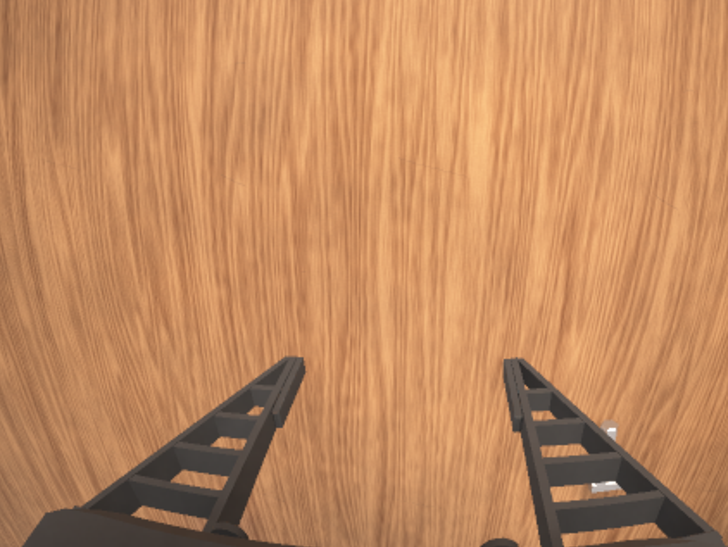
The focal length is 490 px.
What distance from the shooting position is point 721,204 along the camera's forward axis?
6.77 inches

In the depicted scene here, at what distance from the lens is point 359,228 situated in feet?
0.662

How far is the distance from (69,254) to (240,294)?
10.3cm

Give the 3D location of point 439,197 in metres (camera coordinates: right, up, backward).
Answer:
(0.030, 0.030, -0.192)

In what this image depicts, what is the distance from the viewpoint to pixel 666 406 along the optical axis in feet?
0.696

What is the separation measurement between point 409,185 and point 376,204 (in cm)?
1.5

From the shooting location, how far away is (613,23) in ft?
0.508

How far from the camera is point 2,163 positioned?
0.722 ft

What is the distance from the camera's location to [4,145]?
0.216 m

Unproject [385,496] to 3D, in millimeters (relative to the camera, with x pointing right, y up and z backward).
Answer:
(9, -124, -257)

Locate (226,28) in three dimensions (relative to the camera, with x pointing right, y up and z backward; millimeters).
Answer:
(-59, 98, -180)

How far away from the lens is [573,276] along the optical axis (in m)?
0.195

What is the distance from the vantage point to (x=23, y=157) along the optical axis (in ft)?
0.711

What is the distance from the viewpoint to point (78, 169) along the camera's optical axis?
213mm

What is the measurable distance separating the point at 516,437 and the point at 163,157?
0.213 meters
